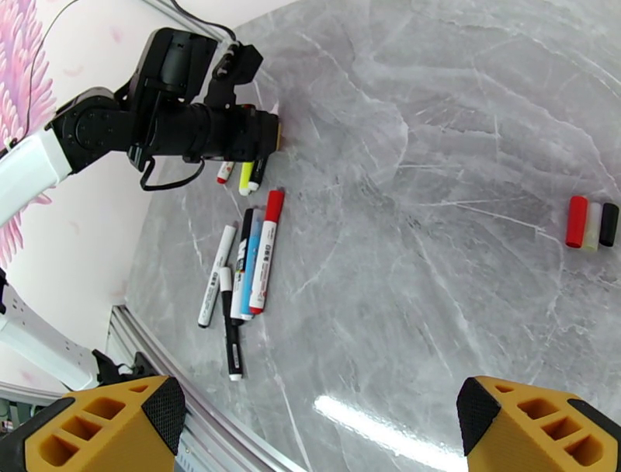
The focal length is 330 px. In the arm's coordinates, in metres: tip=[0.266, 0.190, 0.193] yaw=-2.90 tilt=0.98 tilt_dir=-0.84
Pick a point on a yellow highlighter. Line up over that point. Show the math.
Yellow highlighter: at (242, 192)
Going straight down, the gripper lands at: (455, 363)
Offset right in the image: about -0.251 m
Offset up in the image: about 0.223 m
Image right, in the arm's axes = (cos(yaw), sin(yaw)) = (cos(-2.90), sin(-2.90)) = (-0.971, -0.239)
Image up, in the arm's axes = (-sin(yaw), cos(yaw)) = (0.239, -0.971)
Move = offset right * image right + offset up * image up = -0.251 * (-0.971, -0.239) + 0.223 * (0.239, -0.971) = (0.297, -0.157) m
Target = tip + move = (0.266, 0.190) + (0.297, -0.157) = (0.563, 0.033) m
Length of the move = sqrt(0.297^2 + (-0.157)^2) = 0.336 m
Lined up already (within 0.02 m)? 0.336 >= 0.02, so no
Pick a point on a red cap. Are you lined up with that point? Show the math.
Red cap: at (276, 196)
Going straight down, the gripper lands at: (455, 363)
Offset right in the image: about -0.183 m
Offset up in the image: about 0.194 m
Image right, in the arm's axes = (cos(yaw), sin(yaw)) = (cos(-2.90), sin(-2.90)) = (-0.971, -0.239)
Image up, in the arm's axes = (-sin(yaw), cos(yaw)) = (0.239, -0.971)
Move = offset right * image right + offset up * image up = -0.183 * (-0.971, -0.239) + 0.194 * (0.239, -0.971) = (0.224, -0.145) m
Target = tip + move = (0.266, 0.190) + (0.224, -0.145) = (0.490, 0.045) m
Length of the move = sqrt(0.224^2 + (-0.145)^2) = 0.267 m
Lined up (within 0.02 m)? 0.267 >= 0.02, so no
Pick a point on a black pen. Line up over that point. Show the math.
Black pen: at (234, 352)
Going straight down, the gripper lands at: (455, 363)
Offset right in the image: about -0.251 m
Offset up in the image: about 0.013 m
Image right, in the arm's axes = (cos(yaw), sin(yaw)) = (cos(-2.90), sin(-2.90)) = (-0.971, -0.239)
Image up, in the arm's axes = (-sin(yaw), cos(yaw)) = (0.239, -0.971)
Move = offset right * image right + offset up * image up = -0.251 * (-0.971, -0.239) + 0.013 * (0.239, -0.971) = (0.247, 0.047) m
Target = tip + move = (0.266, 0.190) + (0.247, 0.047) = (0.513, 0.237) m
Length of the move = sqrt(0.247^2 + 0.047^2) = 0.251 m
Lined up already (within 0.02 m)? 0.251 >= 0.02, so no
